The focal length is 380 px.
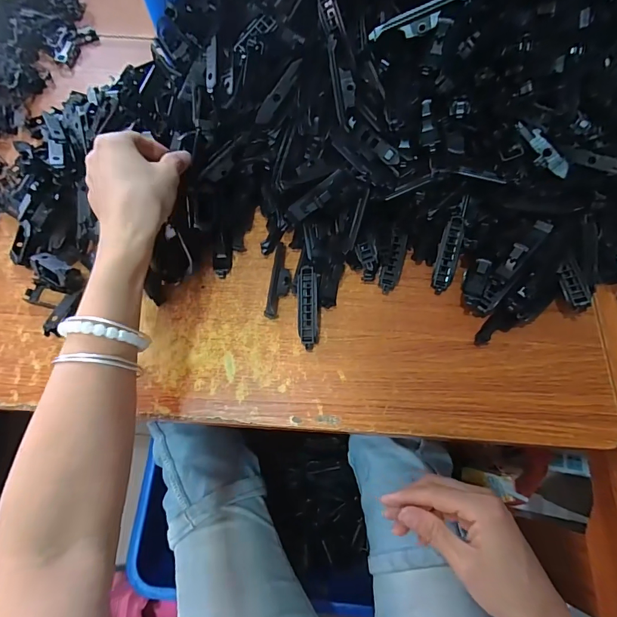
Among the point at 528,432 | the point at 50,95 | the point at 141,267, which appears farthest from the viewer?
the point at 50,95

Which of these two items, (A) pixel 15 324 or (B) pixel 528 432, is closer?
(B) pixel 528 432

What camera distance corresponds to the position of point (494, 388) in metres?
0.35

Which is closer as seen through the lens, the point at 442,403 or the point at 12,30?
the point at 442,403

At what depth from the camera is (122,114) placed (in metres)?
0.36

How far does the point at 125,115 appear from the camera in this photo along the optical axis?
0.36 metres

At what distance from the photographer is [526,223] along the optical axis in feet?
1.21

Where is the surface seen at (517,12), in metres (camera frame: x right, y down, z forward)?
(0.188, -0.267, 0.343)

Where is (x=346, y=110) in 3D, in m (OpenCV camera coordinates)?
(0.036, -0.189, 0.363)

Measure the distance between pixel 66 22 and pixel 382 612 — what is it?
0.83 metres

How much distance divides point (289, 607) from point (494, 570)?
0.27m

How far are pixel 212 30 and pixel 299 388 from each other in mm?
340

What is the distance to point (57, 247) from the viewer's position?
39.3 centimetres

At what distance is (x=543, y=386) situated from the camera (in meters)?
0.35

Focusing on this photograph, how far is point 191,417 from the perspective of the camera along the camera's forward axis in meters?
0.35

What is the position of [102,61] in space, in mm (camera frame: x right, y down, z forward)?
(-284, -341, 525)

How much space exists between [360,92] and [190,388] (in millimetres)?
321

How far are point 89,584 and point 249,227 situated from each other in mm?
324

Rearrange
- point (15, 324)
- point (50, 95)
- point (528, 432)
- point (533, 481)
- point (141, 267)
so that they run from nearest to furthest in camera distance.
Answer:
point (141, 267), point (528, 432), point (15, 324), point (50, 95), point (533, 481)

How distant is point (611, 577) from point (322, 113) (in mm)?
514

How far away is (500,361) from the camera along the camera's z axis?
0.36m

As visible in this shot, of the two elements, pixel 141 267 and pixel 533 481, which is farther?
pixel 533 481

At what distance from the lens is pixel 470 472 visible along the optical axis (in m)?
0.80
